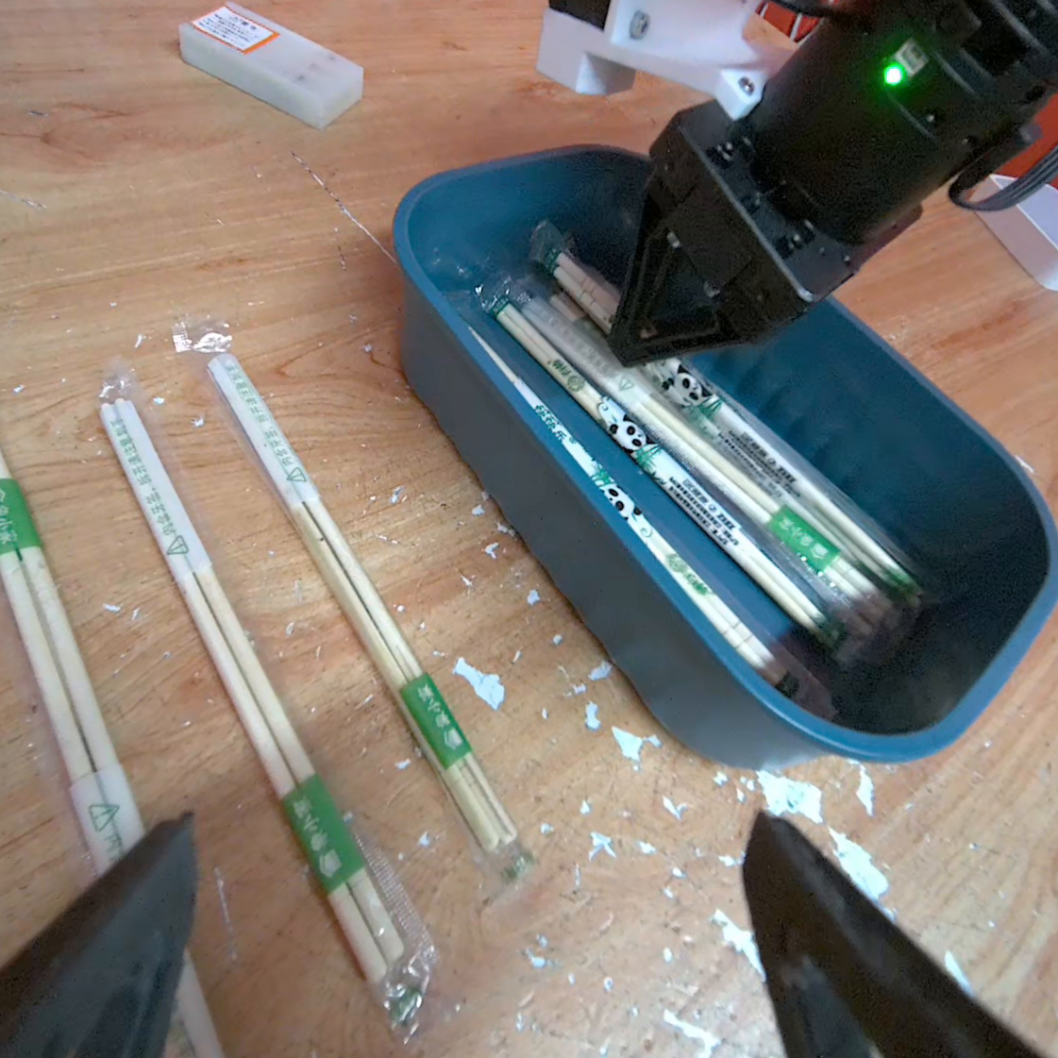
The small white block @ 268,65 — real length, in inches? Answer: 4.0
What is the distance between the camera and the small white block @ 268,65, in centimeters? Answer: 36.3
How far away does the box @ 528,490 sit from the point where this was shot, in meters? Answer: 0.223
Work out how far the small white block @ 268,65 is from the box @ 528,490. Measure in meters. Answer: 0.300
